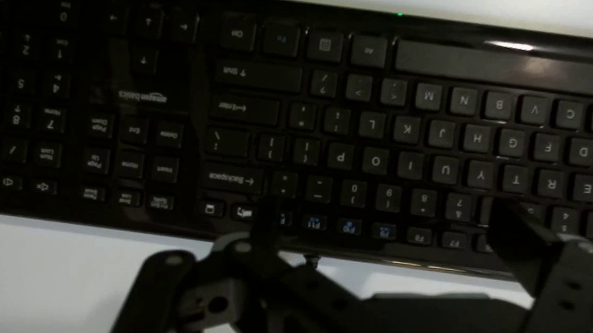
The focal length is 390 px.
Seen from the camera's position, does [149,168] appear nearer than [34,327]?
Yes

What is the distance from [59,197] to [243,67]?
0.123 m

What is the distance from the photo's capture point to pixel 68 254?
0.236 m

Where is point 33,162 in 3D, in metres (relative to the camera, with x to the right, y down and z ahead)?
(-0.143, -0.002, 0.216)

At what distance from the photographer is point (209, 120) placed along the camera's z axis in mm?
213

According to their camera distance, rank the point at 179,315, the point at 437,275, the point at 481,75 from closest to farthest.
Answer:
the point at 179,315
the point at 481,75
the point at 437,275

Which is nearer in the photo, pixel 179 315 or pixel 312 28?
pixel 179 315

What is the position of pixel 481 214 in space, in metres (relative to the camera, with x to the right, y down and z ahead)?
(0.098, 0.025, 0.202)

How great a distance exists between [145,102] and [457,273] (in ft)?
0.636

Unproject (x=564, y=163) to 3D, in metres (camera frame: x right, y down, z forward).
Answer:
(0.144, -0.001, 0.203)

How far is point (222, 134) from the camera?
210 millimetres

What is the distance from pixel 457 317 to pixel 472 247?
131 millimetres

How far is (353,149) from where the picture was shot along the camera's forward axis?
206 millimetres

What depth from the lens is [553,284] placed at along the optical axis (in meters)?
0.089

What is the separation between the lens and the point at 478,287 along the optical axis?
22.4 centimetres

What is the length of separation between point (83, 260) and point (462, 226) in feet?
0.722

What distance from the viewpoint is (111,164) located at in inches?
8.44

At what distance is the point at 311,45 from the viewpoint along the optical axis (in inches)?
8.18

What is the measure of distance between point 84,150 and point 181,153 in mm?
53

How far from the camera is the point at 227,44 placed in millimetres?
210

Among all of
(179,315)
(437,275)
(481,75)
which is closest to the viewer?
(179,315)

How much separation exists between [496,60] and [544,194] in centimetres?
7.6

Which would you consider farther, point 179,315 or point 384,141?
point 384,141
